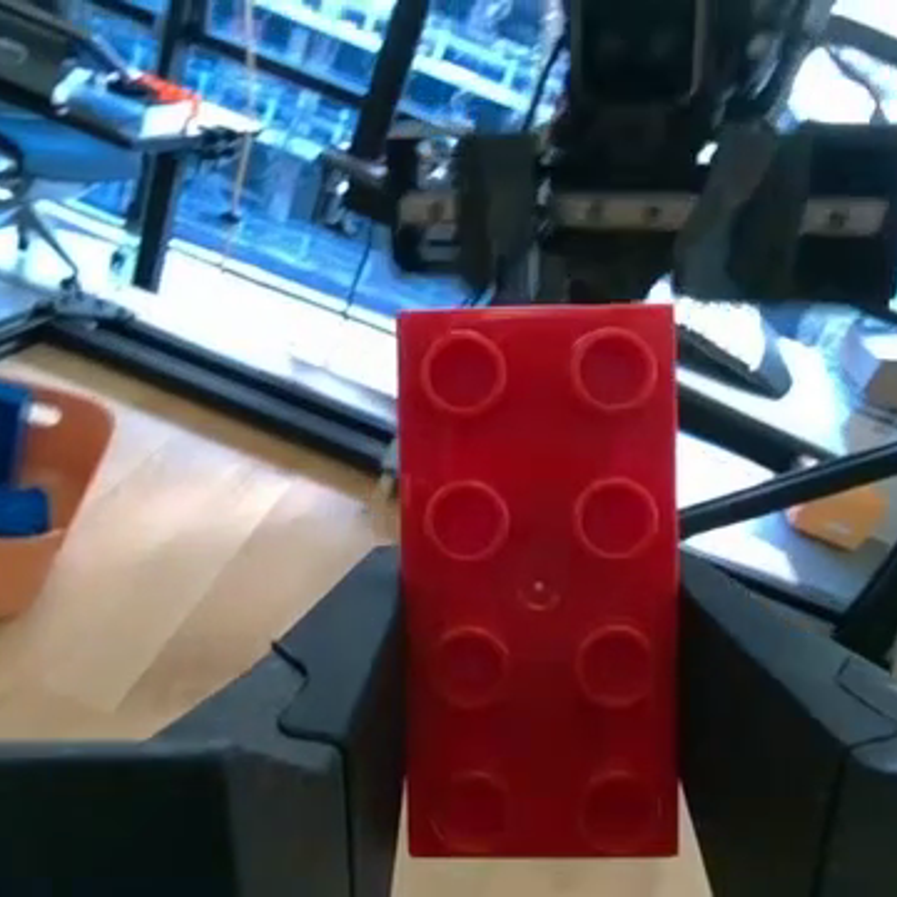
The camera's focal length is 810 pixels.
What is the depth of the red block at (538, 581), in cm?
9.4
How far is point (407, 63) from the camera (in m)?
1.097
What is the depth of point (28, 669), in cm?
38.7
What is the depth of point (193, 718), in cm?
6.4
